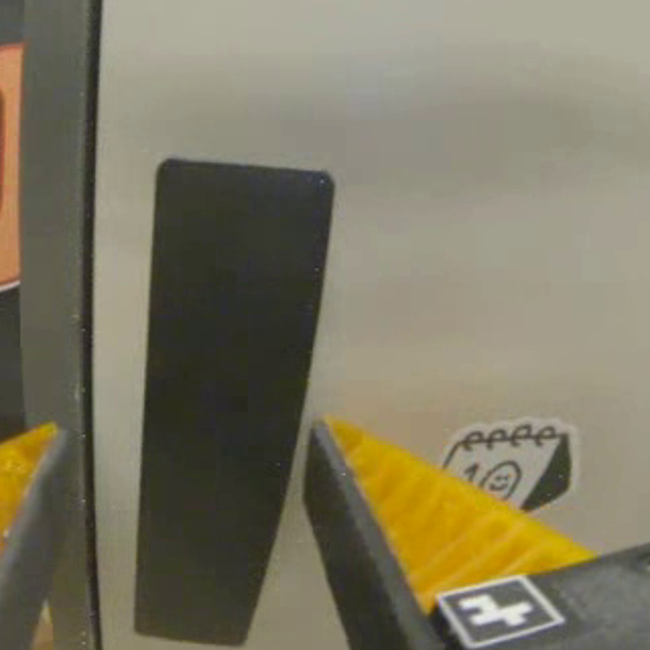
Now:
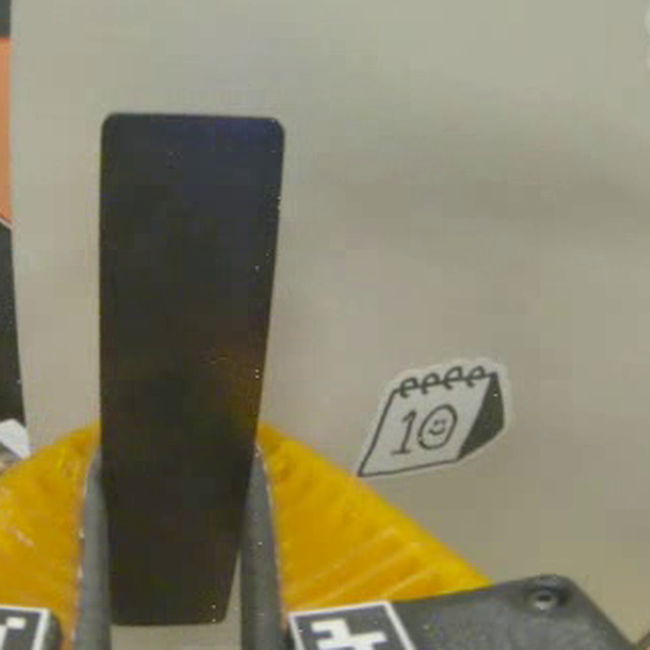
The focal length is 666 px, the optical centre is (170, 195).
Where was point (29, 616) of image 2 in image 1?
on the gripper
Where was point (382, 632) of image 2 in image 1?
on the gripper
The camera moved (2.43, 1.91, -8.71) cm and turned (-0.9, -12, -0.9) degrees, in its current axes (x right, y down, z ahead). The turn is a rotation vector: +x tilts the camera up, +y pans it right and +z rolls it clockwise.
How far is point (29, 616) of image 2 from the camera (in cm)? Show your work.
Same point in image 1: it moves with the camera, so can't triangulate
Estimated depth ≈ 7.0 cm
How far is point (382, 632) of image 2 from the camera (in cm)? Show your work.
Same point in image 1: it moves with the camera, so can't triangulate
Estimated depth ≈ 6.5 cm
